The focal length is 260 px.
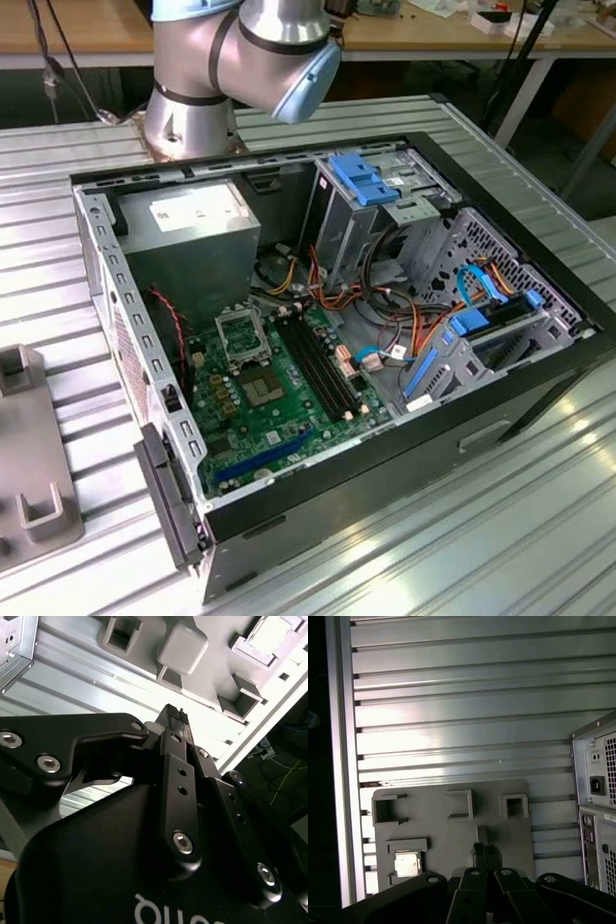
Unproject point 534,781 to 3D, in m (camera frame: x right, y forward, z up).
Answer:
(0.103, 0.356, -0.017)

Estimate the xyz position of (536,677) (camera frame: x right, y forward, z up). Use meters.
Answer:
(0.107, 0.363, 0.134)

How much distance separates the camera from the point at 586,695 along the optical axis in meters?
0.357

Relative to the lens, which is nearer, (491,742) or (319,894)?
(491,742)

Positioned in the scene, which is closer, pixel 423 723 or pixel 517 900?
pixel 517 900

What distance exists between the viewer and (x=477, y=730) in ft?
1.199

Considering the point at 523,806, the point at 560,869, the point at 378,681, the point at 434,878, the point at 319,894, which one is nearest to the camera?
the point at 434,878

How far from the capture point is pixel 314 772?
1253mm

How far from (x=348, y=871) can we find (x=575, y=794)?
341mm

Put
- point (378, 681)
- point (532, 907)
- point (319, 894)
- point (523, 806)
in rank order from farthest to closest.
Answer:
point (319, 894)
point (378, 681)
point (523, 806)
point (532, 907)

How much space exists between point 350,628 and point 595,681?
370 millimetres

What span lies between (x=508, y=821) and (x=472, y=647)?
25.5 cm

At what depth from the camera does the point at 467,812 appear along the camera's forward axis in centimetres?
35.2

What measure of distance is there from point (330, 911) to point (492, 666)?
136.9cm

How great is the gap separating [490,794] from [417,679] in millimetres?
196

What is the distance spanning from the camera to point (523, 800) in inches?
12.31

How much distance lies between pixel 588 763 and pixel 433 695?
0.236 metres

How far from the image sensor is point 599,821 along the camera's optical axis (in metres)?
0.283

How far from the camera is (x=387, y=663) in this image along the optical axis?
0.379m

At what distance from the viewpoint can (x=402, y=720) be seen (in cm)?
37.4

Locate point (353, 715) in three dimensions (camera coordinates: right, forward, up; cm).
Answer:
(-15.8, 37.9, 7.9)

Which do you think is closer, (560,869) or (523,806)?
(523,806)

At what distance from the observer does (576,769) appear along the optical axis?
34.4cm
